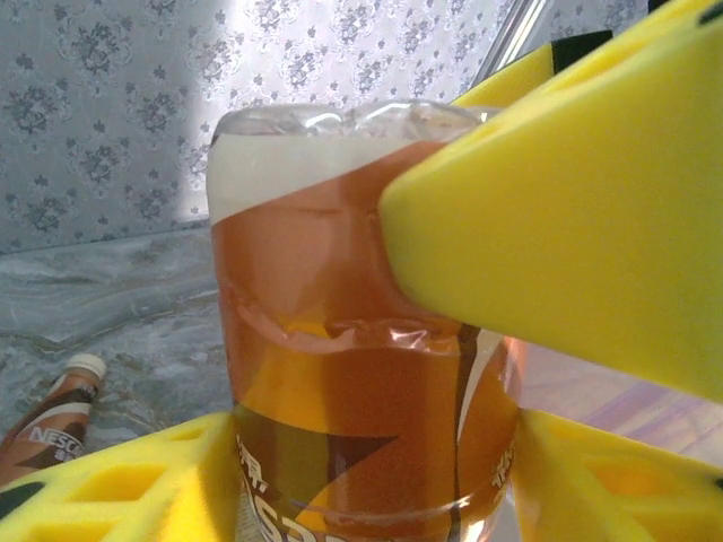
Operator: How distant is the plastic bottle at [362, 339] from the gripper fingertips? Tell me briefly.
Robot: 37 millimeters, roughly.
